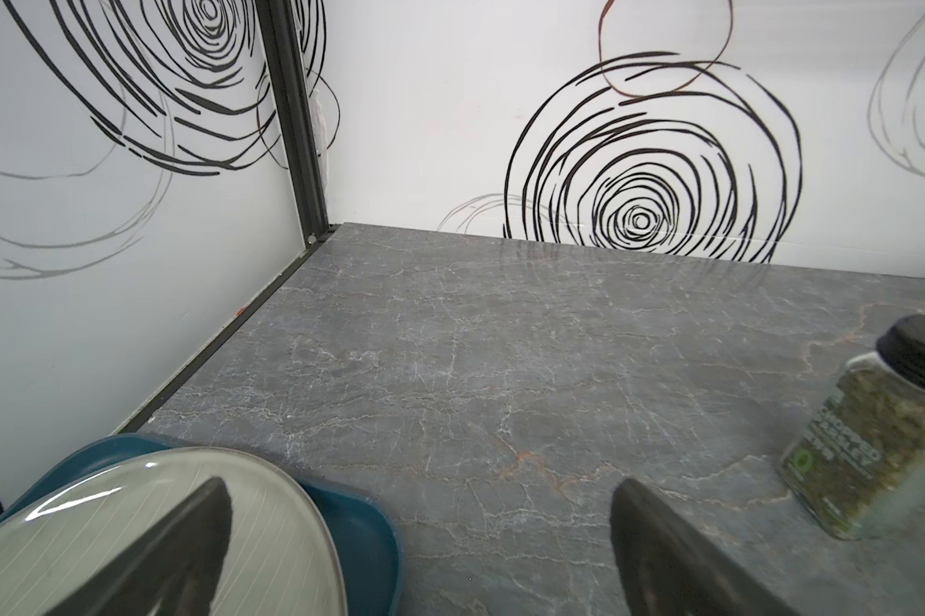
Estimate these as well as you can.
To reach the blue tray at (363, 527), the herb jar at (887, 429) would have to move horizontally in the image, toward the left.
Vertical direction in the photo, the herb jar at (887, 429) to the blue tray at (363, 527): down.
